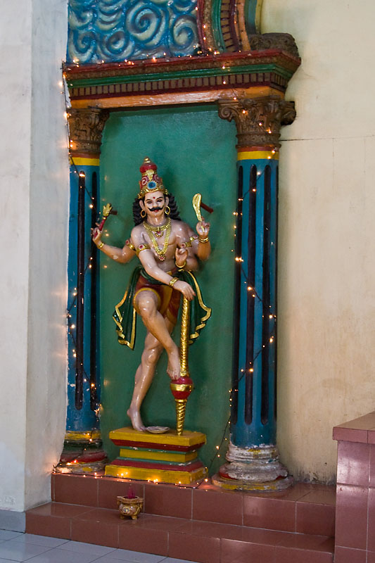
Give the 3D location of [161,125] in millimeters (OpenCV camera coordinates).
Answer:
(-188, -1124, 6188)

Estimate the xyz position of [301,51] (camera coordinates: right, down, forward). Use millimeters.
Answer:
(766, -1548, 5766)

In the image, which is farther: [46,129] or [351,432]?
[46,129]

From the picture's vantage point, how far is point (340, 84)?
223 inches

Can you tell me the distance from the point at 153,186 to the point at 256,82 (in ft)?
3.17

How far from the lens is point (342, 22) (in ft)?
18.5

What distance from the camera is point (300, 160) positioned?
579 cm

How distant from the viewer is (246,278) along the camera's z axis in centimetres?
571

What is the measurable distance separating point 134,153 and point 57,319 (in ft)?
4.37

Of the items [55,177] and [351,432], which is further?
[55,177]

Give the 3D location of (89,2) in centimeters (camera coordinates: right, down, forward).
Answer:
(-70, -201, 618)

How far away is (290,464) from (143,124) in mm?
2630

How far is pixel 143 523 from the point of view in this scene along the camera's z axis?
17.7 feet

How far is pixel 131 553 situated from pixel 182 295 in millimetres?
1740

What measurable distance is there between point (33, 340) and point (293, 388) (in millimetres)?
1790

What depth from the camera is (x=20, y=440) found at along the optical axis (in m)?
5.77

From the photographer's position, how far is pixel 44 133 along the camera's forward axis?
5965mm

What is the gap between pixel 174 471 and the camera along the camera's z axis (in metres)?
5.70

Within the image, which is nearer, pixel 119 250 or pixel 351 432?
pixel 351 432

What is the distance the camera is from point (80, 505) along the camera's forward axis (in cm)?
587

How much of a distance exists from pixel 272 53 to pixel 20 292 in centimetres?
229
